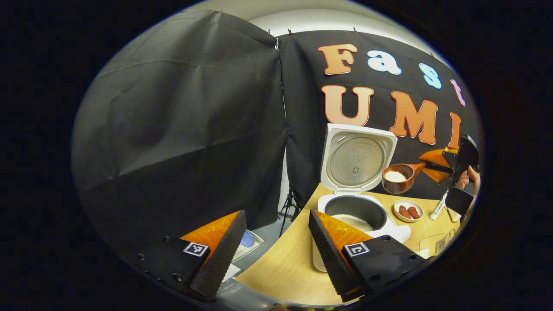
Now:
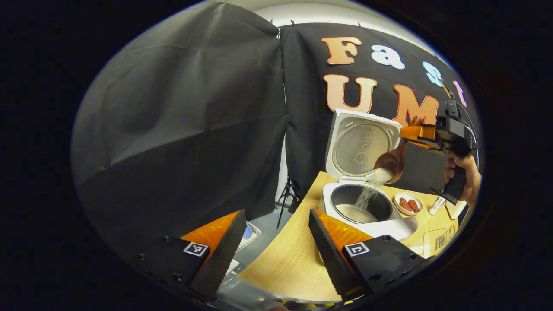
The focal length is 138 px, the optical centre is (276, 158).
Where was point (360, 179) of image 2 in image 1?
[355, 191]
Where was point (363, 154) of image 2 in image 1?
[358, 166]
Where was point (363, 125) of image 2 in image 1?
[355, 138]
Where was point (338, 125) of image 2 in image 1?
[330, 140]
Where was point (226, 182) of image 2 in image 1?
[228, 193]
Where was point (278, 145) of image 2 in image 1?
[278, 158]
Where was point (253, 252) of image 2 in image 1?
[254, 259]
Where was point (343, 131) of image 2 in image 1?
[336, 145]
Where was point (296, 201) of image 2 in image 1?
[298, 211]
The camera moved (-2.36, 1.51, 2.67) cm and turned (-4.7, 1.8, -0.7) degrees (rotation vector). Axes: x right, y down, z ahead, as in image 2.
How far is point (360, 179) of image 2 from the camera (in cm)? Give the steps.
In image 1: (355, 191)
Lens distortion: too large to triangulate
Depth: about 41.5 cm
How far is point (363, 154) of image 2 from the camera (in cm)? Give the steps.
In image 1: (358, 166)
Lens distortion: too large to triangulate
Depth: about 36.9 cm
